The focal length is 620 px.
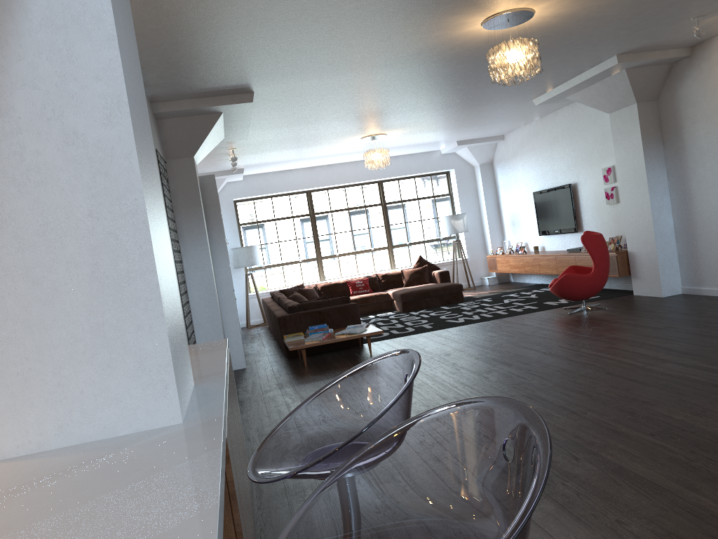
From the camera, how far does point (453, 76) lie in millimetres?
6980

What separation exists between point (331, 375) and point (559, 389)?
253 cm

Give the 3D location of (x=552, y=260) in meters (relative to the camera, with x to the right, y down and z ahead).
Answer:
(3.25, -0.15, 10.43)

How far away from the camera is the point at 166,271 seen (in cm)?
215

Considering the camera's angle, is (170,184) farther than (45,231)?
Yes

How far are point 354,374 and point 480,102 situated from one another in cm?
760

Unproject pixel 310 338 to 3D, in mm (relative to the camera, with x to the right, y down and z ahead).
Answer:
(-565, 800, 7207)

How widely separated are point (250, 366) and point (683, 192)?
232 inches

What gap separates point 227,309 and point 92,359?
5.87 metres

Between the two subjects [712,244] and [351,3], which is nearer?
[351,3]

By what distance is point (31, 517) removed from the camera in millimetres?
1296

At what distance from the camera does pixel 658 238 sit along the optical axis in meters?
8.10

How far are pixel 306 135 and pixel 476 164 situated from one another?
204 inches

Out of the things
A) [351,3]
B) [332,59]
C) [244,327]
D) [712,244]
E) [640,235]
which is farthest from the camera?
[244,327]

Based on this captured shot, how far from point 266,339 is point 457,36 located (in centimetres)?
606

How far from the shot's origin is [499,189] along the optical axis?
1304 centimetres

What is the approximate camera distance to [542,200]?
11222mm

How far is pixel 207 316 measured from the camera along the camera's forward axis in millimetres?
6969

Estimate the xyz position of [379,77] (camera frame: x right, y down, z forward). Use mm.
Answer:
(217, -2009, 6514)

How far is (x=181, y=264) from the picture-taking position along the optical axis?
6.49 metres

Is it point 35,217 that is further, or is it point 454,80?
point 454,80

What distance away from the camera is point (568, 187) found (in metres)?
10.3

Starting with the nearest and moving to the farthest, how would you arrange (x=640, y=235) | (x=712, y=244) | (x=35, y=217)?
(x=35, y=217), (x=712, y=244), (x=640, y=235)
